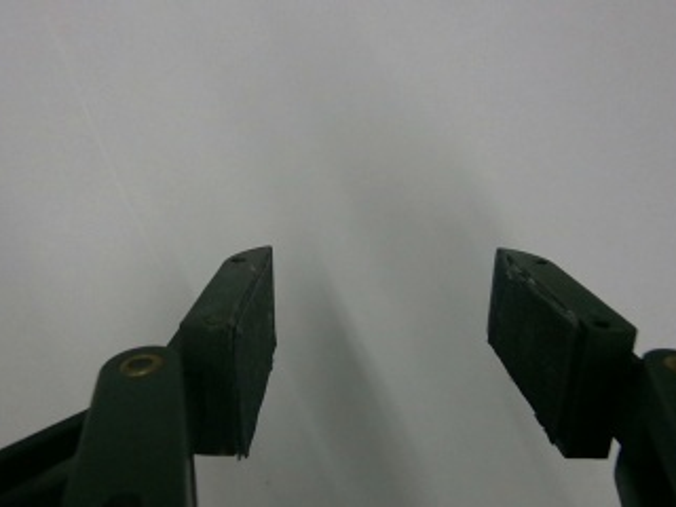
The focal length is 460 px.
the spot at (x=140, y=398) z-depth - 6 cm
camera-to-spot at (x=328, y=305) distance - 14 cm
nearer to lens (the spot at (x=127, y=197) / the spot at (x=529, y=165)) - the spot at (x=127, y=197)
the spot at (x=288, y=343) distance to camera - 14 cm
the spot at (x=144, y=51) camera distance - 16 cm
